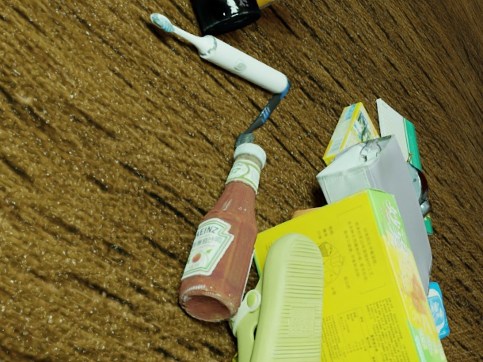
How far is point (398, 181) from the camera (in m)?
0.905
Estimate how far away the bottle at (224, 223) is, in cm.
72.9
